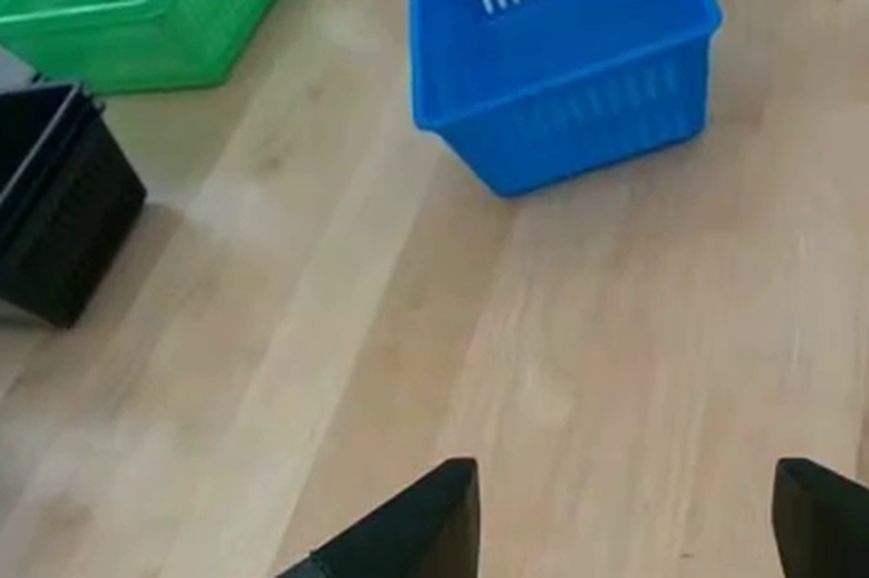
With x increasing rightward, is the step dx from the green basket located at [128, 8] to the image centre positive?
Yes
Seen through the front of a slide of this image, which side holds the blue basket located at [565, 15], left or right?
Right
